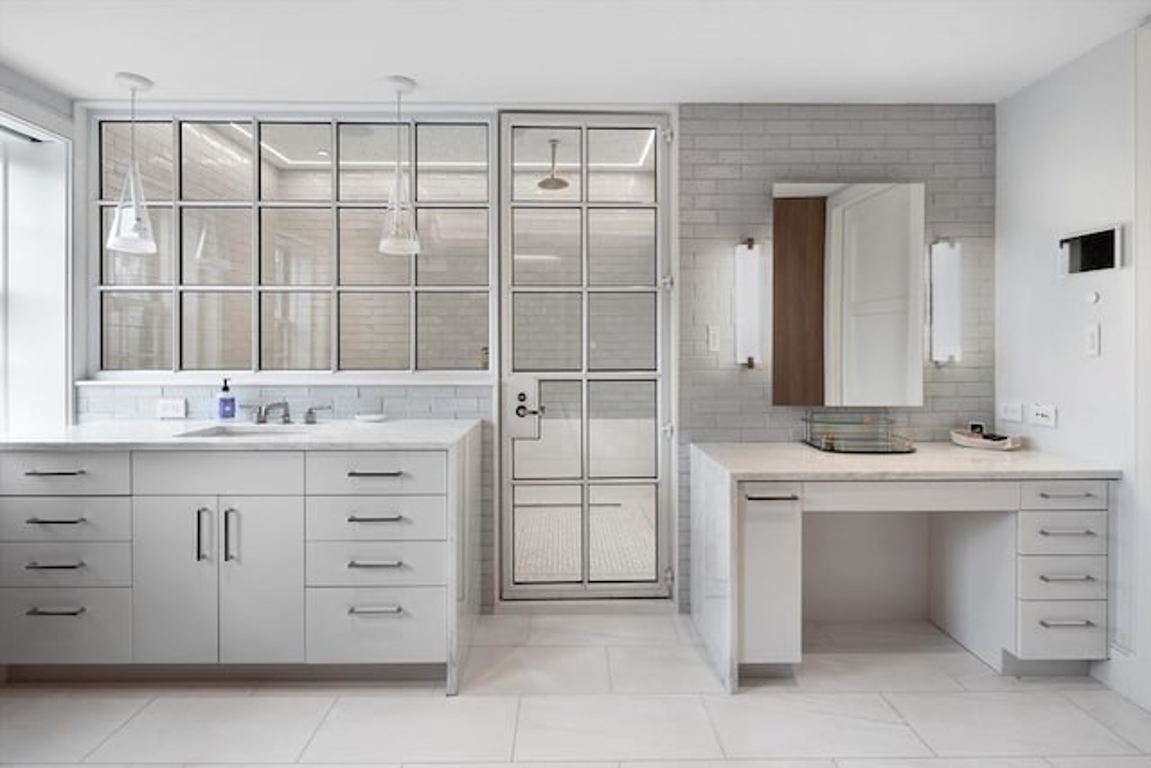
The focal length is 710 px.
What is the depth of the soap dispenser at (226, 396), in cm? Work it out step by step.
Opposite edges: (226, 378), (226, 419)
True size ≈ 20.1 cm
Size in the image = 419 − 378 = 41 px
Distance = focal length × true size ÷ size in the image = 710 × 20.1 ÷ 41 = 348.1 cm
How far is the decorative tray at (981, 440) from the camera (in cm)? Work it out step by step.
Opposite edges: (949, 437), (1022, 444)
True size ≈ 33.5 cm
Size in the image = √((1022 − 949)² + (444 − 437)²) = 73 px
Distance = focal length × true size ÷ size in the image = 710 × 33.5 ÷ 73 = 325.8 cm
